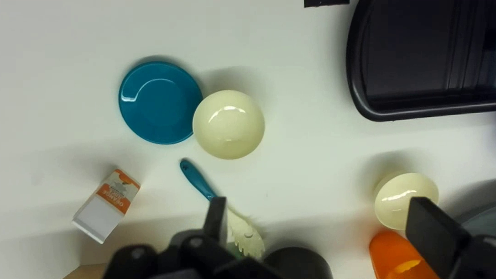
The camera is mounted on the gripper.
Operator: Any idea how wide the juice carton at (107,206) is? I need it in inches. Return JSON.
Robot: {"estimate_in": 1.6}
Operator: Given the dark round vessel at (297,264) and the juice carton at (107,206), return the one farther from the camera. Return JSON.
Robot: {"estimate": "dark round vessel"}
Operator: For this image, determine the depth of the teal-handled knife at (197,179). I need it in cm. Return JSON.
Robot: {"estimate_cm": 43.1}
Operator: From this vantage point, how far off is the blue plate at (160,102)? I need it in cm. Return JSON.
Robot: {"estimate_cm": 39.7}
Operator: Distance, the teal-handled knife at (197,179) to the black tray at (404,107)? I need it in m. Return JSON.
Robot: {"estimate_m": 0.267}
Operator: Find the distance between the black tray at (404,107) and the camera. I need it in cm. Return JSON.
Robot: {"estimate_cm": 39.2}
